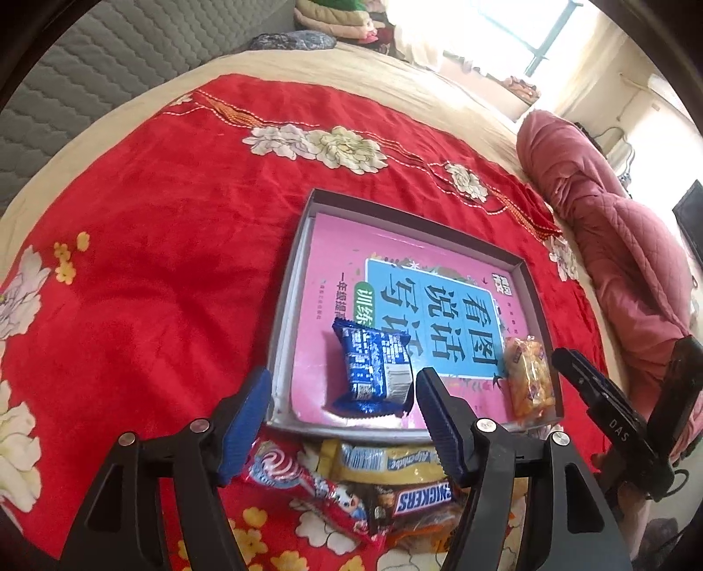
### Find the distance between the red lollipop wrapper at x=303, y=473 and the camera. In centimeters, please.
14.1cm

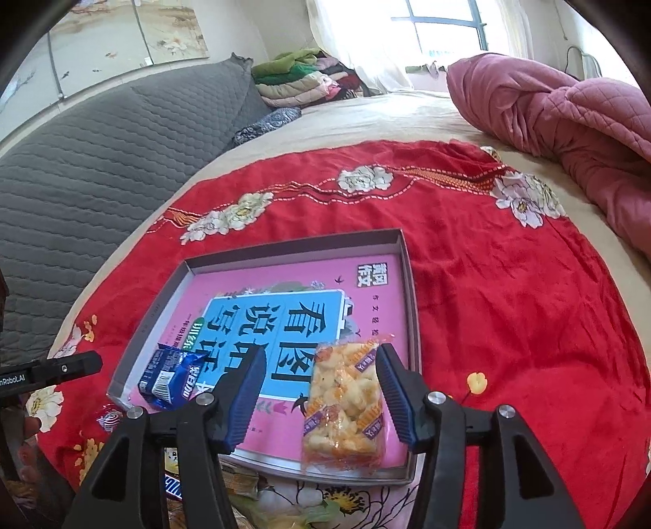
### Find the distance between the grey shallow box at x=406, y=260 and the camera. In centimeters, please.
21.8cm

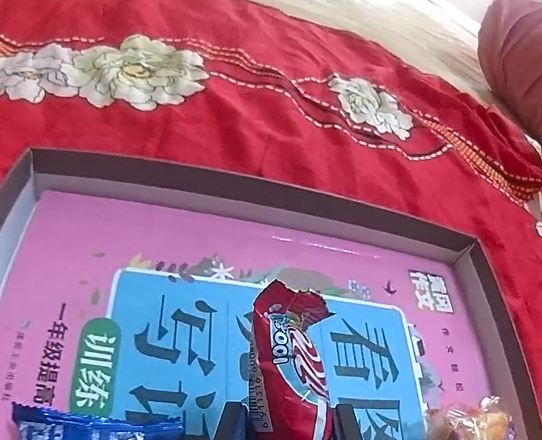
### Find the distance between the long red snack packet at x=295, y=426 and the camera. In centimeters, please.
9.6cm

